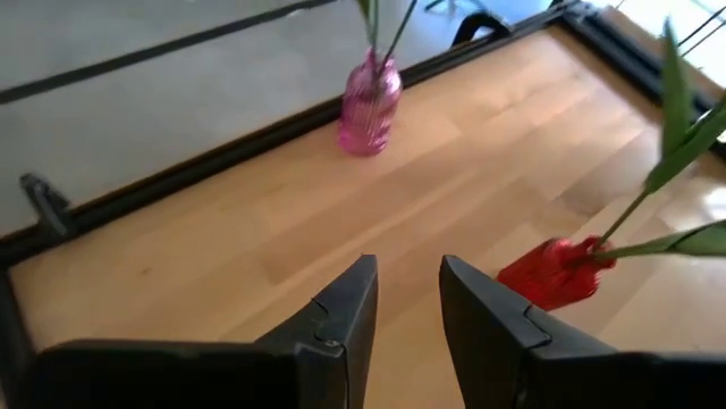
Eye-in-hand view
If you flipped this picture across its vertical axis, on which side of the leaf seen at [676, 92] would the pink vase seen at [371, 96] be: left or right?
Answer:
right
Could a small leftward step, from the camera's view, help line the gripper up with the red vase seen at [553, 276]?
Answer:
no
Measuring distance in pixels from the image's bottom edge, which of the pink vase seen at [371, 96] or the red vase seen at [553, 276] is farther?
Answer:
the pink vase
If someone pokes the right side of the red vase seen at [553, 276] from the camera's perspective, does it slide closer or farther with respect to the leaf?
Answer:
farther
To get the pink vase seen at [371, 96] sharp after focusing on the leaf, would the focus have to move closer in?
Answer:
no
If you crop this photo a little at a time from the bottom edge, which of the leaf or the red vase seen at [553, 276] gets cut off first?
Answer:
the red vase
